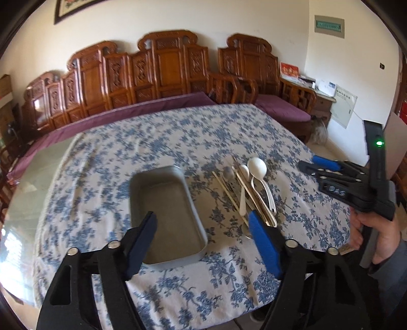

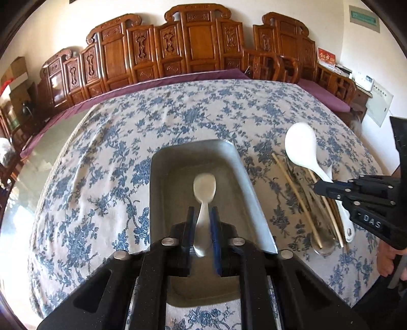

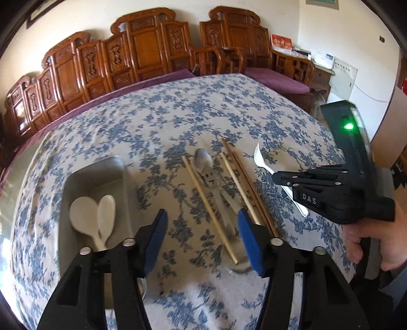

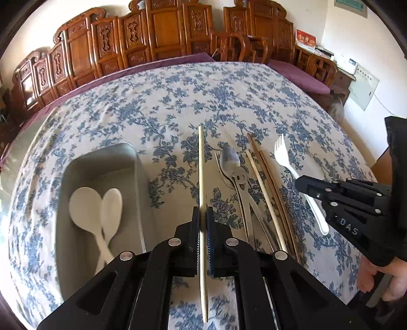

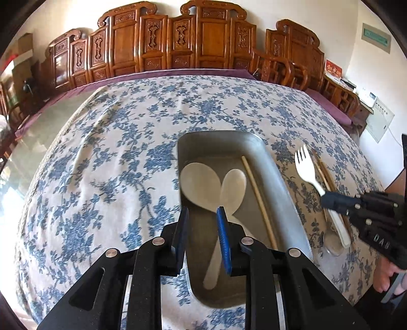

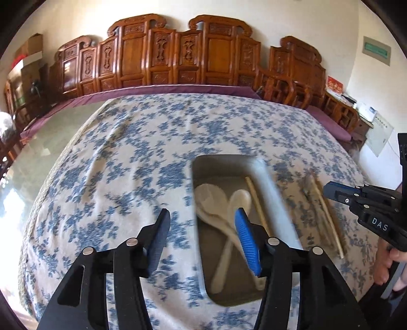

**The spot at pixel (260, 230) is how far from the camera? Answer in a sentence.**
From where the picture was taken, the spot at pixel (260, 230) is about 3.4 inches away.

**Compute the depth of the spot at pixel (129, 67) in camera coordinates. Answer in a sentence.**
The distance between the camera and the spot at pixel (129, 67) comes out to 38.1 inches.

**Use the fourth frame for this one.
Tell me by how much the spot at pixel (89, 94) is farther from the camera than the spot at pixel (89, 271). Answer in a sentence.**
Along the optical axis, the spot at pixel (89, 94) is offset behind the spot at pixel (89, 271) by 11.2 inches.

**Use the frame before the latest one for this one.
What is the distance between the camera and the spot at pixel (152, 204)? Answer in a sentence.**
Looking through the camera, the spot at pixel (152, 204) is about 7.8 inches away.

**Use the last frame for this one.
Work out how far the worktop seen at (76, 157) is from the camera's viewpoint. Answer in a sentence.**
The worktop seen at (76, 157) has a depth from the camera of 11.4 inches.

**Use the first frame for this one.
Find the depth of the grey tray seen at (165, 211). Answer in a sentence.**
As far as I can tell, the grey tray seen at (165, 211) is 12.8 inches from the camera.

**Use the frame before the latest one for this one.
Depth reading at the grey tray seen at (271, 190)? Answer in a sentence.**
The grey tray seen at (271, 190) appears at a camera distance of 7.6 inches.

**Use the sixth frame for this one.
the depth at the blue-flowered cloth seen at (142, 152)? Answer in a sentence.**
From the lens, the blue-flowered cloth seen at (142, 152) is about 12.5 inches away.

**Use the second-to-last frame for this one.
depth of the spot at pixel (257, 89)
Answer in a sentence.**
The spot at pixel (257, 89) lies at roughly 19.7 inches from the camera.

